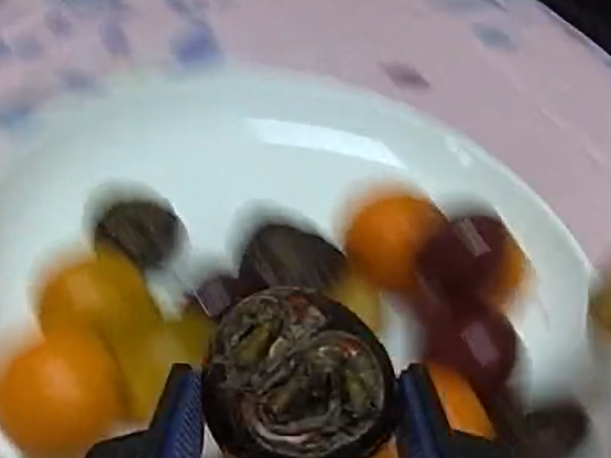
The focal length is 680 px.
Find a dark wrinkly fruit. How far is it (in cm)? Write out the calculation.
Location: (143, 231)
Edges: (104, 210), (177, 248)
Size in the image = √((177 − 104)² + (248 − 210)²) = 82 px
Physical size ≈ 3.2 cm
Distance = focal length × physical size / size in the image = 680 × 3.2 / 82 = 26.5 cm
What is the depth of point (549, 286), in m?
0.28
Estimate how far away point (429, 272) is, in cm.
23.5
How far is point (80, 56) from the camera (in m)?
0.40
